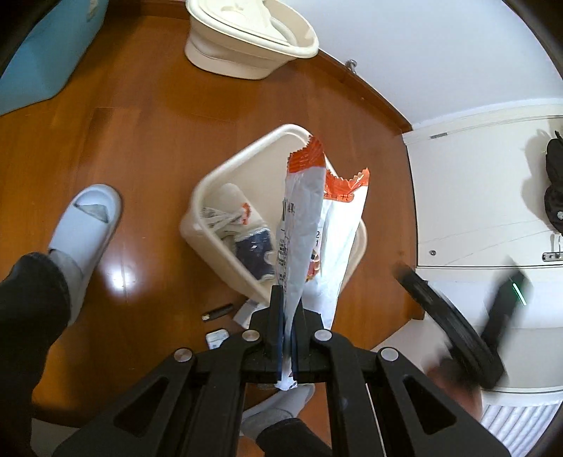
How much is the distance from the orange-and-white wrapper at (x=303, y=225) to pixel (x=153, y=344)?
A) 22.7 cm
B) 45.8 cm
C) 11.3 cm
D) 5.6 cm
B)

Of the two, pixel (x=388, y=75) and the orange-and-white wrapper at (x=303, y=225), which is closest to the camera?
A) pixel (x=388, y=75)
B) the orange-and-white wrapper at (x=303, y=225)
B)

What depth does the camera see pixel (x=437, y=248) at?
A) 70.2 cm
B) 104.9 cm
B)

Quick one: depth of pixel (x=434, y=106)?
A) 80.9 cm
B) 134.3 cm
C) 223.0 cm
A)

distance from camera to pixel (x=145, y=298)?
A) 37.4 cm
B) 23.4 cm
A)

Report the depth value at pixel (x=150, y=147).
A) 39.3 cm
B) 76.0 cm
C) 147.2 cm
A)

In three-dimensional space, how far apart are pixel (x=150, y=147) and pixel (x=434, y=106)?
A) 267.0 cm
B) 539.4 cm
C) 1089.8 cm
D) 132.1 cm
D)

